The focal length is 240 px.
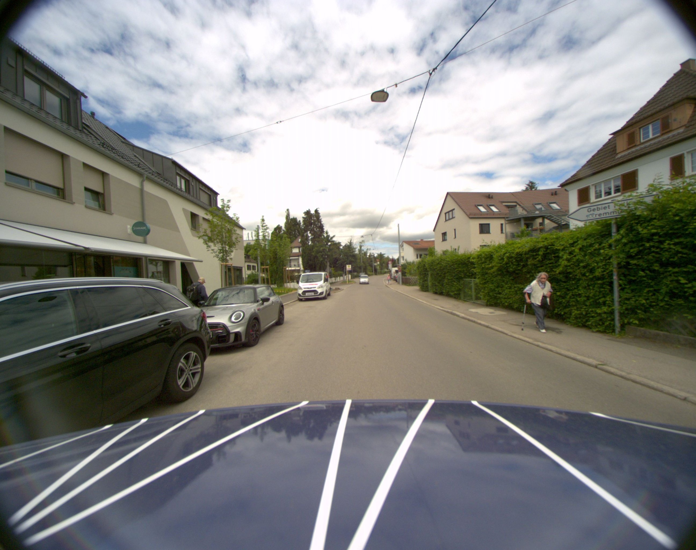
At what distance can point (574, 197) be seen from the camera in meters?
18.7

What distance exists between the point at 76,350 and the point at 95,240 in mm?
10772

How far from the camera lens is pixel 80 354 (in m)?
2.00

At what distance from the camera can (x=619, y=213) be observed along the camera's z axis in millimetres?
5224

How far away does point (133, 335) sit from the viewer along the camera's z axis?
2606 millimetres

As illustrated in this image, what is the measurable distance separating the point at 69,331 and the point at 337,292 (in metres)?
21.1

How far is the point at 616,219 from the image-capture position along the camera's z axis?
5.24 m

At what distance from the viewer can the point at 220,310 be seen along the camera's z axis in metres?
6.07

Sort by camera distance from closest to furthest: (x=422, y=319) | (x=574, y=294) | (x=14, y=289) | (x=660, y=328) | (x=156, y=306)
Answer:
1. (x=156, y=306)
2. (x=660, y=328)
3. (x=574, y=294)
4. (x=422, y=319)
5. (x=14, y=289)

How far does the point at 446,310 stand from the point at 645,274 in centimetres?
691

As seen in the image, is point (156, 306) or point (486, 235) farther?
point (486, 235)

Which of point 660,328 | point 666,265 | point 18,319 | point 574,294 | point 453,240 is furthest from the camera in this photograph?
point 453,240

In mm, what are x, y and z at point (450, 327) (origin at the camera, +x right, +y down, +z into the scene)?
(3239, 1590, 7846)

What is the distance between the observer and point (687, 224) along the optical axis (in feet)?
14.1

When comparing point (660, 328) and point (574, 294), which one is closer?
point (660, 328)

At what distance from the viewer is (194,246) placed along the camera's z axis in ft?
55.9

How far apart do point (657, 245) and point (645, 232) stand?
290mm

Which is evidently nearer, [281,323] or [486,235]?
[281,323]

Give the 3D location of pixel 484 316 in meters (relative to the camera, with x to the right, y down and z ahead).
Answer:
(4.99, 1.42, 9.03)

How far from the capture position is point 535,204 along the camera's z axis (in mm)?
33488

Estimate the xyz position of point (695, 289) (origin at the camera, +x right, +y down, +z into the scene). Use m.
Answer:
(6.04, 0.20, 4.26)

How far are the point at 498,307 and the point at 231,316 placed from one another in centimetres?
983

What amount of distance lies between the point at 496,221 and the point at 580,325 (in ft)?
96.6
